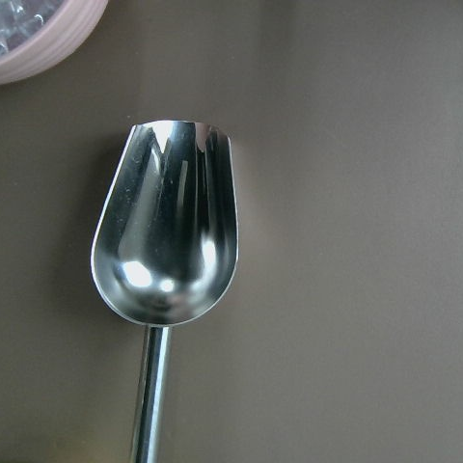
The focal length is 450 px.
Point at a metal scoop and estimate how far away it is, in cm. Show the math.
Position in the image: (165, 241)
Endpoints: (92, 269), (211, 306)
Apparent size = sqrt((211 - 92)**2 + (306 - 269)**2) = 125 px
Actual size ~ 8.4 cm
Distance from the camera = focal length * actual size / apparent size = 450 * 8.4 / 125 = 30.2 cm
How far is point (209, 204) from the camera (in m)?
0.319
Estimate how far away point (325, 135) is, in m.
0.340
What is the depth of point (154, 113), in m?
0.337
